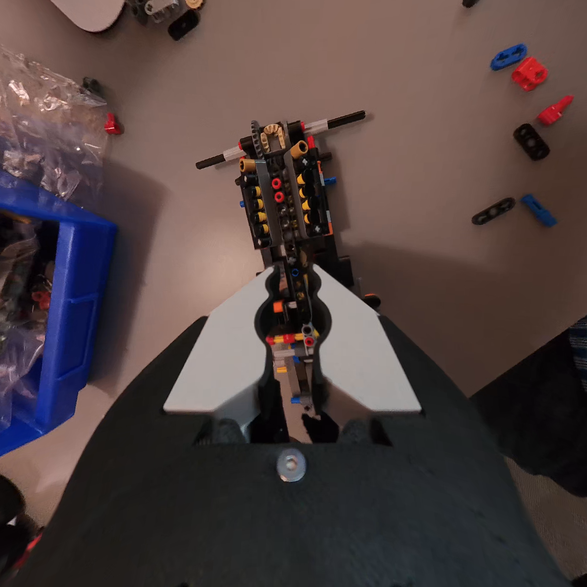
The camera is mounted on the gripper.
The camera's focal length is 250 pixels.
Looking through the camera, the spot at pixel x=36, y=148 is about 0.216 m away.
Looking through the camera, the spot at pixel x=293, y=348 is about 0.178 m away.
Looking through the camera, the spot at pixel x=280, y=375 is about 0.218 m away.
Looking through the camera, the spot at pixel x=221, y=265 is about 0.209 m away.
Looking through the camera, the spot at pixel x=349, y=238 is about 0.182 m away.
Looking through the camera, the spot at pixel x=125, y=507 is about 0.044 m away.
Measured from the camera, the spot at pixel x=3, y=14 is 0.202 m away.
